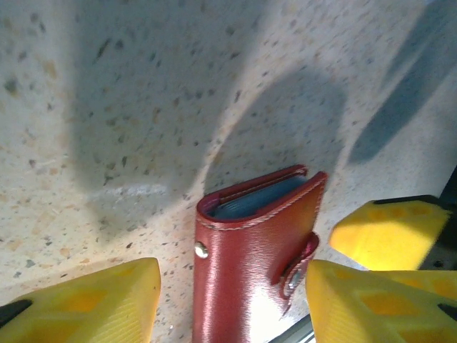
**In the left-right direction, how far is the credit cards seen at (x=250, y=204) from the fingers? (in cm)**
For the fingers to line up with the credit cards seen at (x=250, y=204), the hand should shift 0.7 cm right.

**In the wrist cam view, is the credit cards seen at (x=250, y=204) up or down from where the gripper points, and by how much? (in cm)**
To bring the jaws onto the credit cards seen at (x=250, y=204) vertically in the wrist view, the gripper should travel 0.8 cm up.

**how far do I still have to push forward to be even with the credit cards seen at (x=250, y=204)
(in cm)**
The forward distance from the fingertips along the approach axis to the credit cards seen at (x=250, y=204) is 2.9 cm.

